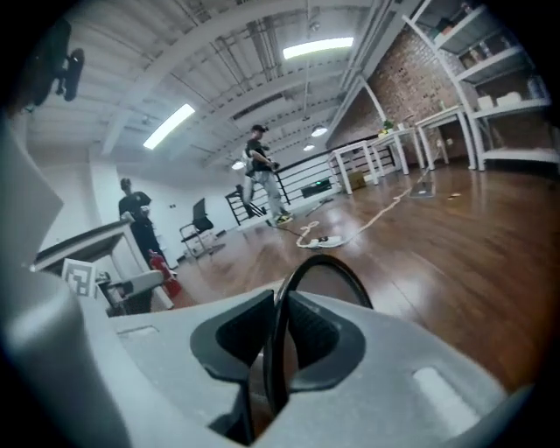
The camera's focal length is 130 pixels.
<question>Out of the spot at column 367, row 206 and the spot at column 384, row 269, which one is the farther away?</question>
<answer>the spot at column 367, row 206</answer>
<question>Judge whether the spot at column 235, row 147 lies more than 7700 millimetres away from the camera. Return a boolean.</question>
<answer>false</answer>
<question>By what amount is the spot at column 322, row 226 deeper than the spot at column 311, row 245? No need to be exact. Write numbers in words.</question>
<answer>three hundred thirty millimetres</answer>
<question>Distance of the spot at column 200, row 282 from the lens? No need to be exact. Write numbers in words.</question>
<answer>one thousand sixty-four millimetres</answer>
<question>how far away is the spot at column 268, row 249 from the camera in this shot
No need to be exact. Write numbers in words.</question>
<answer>one thousand one hundred ninety millimetres</answer>
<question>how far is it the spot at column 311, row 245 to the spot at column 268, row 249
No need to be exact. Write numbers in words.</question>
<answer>four hundred seventy-nine millimetres</answer>
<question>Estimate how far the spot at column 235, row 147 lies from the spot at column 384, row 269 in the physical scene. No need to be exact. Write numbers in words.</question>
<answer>five thousand one hundred ninety-nine millimetres</answer>
